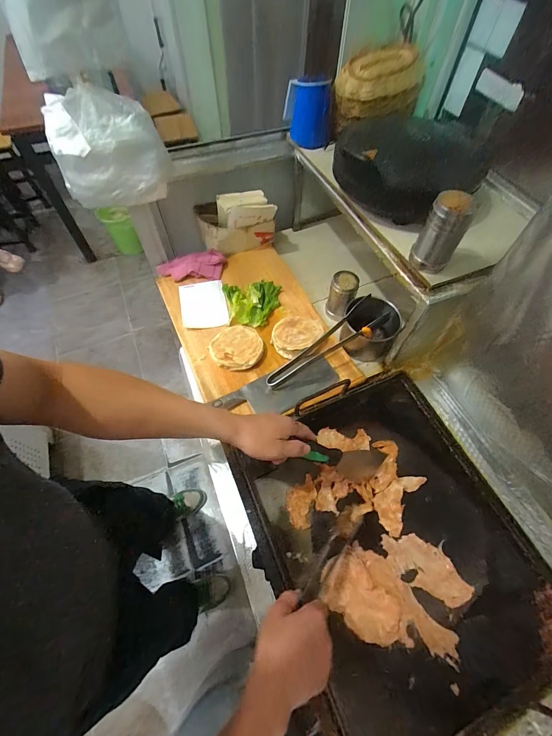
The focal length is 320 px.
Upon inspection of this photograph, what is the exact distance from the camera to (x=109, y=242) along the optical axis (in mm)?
1974

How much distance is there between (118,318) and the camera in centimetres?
183.1

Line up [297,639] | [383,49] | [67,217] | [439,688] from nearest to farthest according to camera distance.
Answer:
[297,639], [439,688], [383,49], [67,217]

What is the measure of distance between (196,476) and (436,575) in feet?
3.42

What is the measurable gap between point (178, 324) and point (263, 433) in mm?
410

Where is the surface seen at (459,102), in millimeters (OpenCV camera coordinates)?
(451, -655, 778)

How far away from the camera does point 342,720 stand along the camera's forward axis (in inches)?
17.53

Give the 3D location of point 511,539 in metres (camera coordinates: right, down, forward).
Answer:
(0.407, 0.296, 0.545)

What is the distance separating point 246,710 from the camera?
1.012 feet

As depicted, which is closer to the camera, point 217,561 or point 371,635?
point 371,635

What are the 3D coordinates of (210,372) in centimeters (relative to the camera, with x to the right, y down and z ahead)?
(-14.2, 1.0, 68.7)

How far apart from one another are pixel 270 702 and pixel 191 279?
0.79 m

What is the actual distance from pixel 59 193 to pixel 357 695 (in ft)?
9.07

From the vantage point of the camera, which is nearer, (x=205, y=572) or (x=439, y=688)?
(x=439, y=688)

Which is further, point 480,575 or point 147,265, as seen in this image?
point 147,265

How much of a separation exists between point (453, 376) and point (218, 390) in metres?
0.51

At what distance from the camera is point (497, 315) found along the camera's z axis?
56.1cm

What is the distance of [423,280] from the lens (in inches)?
21.45

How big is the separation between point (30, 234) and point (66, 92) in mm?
2177

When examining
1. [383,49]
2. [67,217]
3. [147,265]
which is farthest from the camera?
[67,217]

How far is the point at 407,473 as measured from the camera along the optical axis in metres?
0.61

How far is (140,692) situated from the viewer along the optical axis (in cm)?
101.2

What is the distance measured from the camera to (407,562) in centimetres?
53.2
